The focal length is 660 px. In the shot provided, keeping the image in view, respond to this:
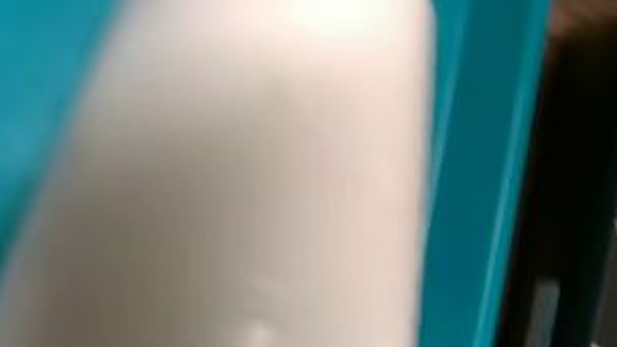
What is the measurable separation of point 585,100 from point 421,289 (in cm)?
6.3

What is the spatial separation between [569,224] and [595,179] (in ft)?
0.04

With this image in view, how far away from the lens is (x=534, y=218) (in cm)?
17.0

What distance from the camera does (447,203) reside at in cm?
17.1

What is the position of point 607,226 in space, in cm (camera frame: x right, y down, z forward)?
(6.6, 1.2, 14.3)

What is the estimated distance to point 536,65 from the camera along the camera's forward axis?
16.8 centimetres

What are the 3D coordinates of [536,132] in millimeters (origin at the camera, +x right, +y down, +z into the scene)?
(62, -11, 181)

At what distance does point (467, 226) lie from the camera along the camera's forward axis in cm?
16.6

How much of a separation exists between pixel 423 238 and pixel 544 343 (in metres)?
0.04

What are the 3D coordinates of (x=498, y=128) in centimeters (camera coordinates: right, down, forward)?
(4.8, -1.1, 16.7)

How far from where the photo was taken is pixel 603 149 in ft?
0.51

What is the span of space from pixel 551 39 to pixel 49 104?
5.26 inches

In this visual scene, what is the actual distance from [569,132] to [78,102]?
0.12 m

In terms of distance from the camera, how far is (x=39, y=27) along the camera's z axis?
149mm

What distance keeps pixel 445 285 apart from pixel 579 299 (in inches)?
1.29

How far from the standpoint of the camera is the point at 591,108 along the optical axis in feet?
0.53

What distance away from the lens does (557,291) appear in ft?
0.51

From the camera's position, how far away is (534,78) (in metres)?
0.17
